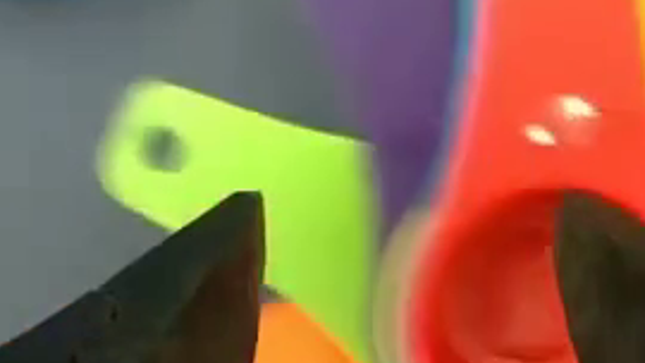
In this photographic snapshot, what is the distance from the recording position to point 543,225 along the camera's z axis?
0.15 metres

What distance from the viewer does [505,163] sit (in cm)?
14.2

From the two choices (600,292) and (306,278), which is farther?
(306,278)

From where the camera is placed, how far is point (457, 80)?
5.85 inches

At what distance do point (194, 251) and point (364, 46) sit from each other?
8.4 centimetres

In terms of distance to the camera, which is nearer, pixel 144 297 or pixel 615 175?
pixel 144 297

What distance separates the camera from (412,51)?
0.512 feet

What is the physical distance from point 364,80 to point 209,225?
0.238ft

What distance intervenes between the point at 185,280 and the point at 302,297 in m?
0.09

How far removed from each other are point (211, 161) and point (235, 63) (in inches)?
2.19

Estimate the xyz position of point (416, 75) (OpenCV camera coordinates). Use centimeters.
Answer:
(1.9, -2.2, 15.5)

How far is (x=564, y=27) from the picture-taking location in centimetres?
14.3

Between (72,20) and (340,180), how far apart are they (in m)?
0.10

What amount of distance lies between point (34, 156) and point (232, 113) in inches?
3.00

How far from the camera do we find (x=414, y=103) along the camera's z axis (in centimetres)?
15.5

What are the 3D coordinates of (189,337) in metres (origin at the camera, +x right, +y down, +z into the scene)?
(-0.012, 0.014, 0.073)

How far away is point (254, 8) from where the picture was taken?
0.706 feet

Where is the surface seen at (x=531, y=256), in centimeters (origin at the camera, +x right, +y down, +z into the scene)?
(4.1, 1.4, 15.2)

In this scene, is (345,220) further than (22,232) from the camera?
No

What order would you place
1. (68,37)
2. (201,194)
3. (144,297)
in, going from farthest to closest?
(68,37) > (201,194) > (144,297)

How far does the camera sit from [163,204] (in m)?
0.17

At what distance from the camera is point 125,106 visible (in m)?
0.21

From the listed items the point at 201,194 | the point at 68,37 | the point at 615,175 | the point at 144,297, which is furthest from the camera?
the point at 68,37
